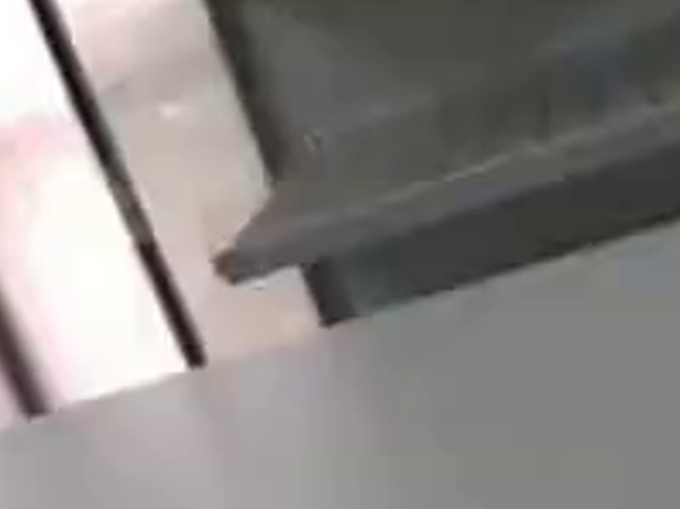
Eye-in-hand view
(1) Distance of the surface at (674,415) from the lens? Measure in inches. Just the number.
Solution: 15.6
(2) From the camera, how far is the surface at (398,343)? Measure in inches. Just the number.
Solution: 22.7
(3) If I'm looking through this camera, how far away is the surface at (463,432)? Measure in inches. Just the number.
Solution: 17.5
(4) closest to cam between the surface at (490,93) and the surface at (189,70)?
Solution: surface at (490,93)
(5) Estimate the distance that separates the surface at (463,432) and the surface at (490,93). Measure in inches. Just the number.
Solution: 40.6
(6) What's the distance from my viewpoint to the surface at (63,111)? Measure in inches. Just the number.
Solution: 73.6
